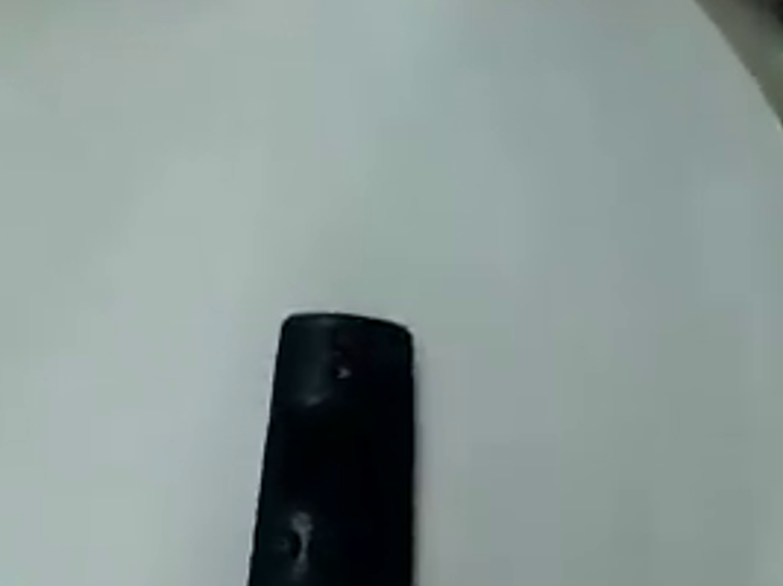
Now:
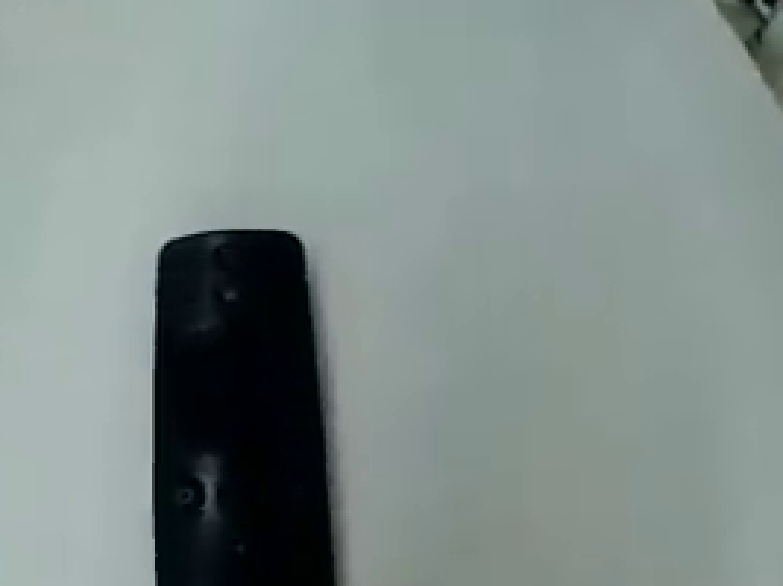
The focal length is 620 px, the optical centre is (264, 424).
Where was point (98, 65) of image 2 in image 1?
[236, 142]
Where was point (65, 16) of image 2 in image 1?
[207, 87]
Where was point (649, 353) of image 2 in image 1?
[703, 474]
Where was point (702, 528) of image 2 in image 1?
out of view
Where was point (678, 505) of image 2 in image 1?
out of view
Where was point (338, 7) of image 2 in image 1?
[458, 121]
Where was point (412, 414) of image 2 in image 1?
[492, 505]
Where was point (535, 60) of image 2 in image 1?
[628, 193]
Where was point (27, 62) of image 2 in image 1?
[169, 126]
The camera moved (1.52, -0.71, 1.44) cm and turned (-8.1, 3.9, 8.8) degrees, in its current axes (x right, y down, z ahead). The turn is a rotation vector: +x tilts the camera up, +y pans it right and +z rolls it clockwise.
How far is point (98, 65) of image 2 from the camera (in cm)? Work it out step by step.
Match in image 1: (236, 142)
Lens distortion: too large to triangulate
Estimated depth ~ 18.9 cm
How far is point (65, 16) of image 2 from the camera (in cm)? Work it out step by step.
Match in image 1: (207, 87)
Lens distortion: too large to triangulate
Estimated depth ~ 20.1 cm
